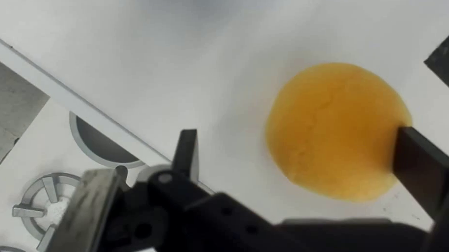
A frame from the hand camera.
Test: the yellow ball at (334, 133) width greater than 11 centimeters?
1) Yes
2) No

2)

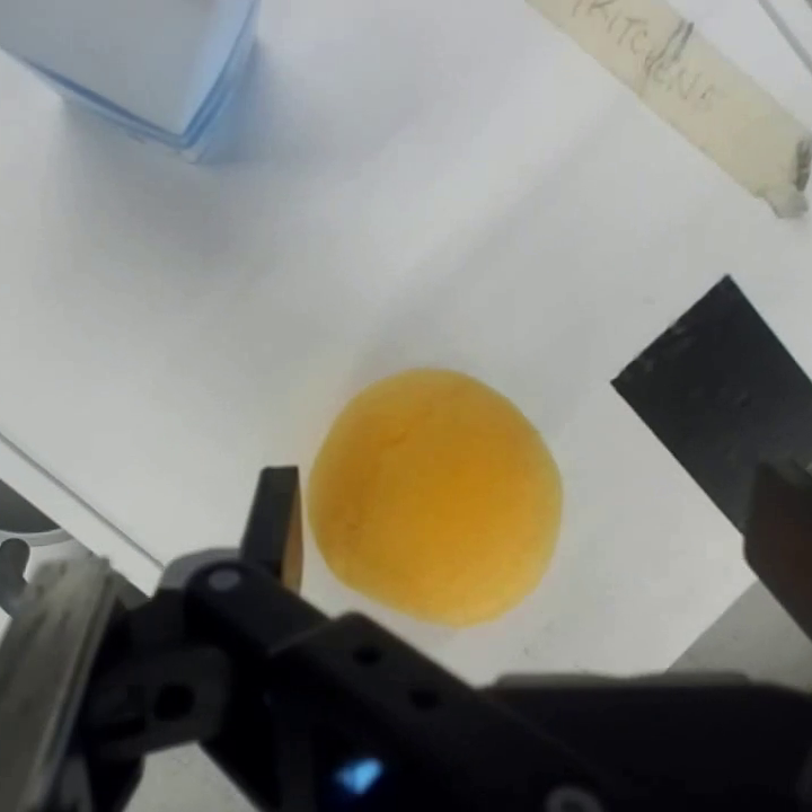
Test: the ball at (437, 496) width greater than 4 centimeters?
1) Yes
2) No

1)

